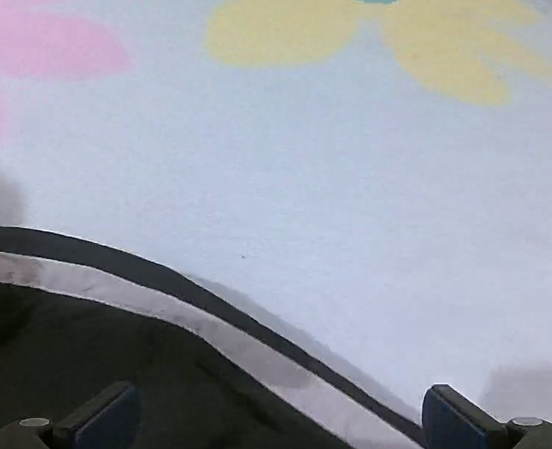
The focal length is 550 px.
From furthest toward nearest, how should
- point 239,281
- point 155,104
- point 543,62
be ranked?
1. point 543,62
2. point 155,104
3. point 239,281

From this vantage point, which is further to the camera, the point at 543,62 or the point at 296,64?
the point at 543,62

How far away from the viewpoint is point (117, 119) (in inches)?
10.77

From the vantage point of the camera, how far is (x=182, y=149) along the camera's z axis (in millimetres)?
271

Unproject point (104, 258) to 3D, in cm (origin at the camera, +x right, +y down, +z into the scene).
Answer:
(-6.4, 1.2, 19.9)

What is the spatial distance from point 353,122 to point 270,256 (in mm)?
103

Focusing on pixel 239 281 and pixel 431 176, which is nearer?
pixel 239 281

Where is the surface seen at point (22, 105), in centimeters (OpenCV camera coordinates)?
(-13.3, -6.5, 26.8)

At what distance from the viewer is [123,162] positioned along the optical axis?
0.852 ft

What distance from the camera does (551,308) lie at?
26.3cm

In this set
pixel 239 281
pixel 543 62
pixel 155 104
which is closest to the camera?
pixel 239 281

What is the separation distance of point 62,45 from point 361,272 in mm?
211

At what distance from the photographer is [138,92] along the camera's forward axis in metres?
0.286

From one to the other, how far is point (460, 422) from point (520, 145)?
25.9 cm

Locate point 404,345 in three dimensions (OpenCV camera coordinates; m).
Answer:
(0.056, 0.052, 0.235)

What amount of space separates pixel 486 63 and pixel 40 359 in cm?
34.2

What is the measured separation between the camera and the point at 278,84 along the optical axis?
12.20 inches

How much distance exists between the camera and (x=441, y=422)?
126mm

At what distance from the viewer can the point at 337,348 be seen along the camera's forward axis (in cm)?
22.8

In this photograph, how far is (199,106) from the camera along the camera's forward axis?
28.9cm

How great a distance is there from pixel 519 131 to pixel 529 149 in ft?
0.051

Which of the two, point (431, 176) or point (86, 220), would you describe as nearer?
point (86, 220)

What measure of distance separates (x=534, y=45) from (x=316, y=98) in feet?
0.726
